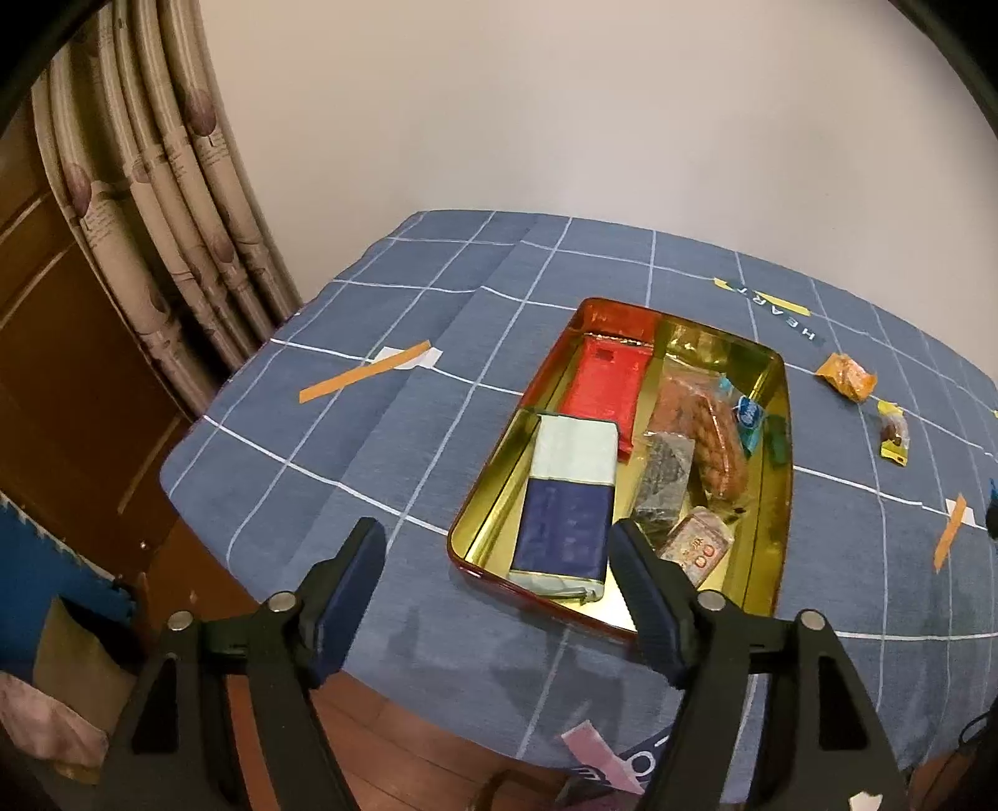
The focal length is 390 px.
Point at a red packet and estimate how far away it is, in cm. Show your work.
Pixel: (609, 390)
Edge pixels: (569, 385), (636, 402)
Apparent span = √((636 − 569)² + (402 − 385)²) = 69 px
Physical span ≈ 5.3 cm
Distance = focal length × physical span ÷ apparent span = 390 × 5.3 ÷ 69 = 30.0 cm
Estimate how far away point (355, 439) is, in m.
0.30
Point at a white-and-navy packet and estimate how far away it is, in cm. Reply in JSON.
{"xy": [568, 499], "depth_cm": 22.4}
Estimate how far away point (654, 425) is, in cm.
25.5
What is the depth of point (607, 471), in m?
0.23
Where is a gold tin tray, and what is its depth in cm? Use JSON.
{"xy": [770, 499], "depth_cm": 20.5}
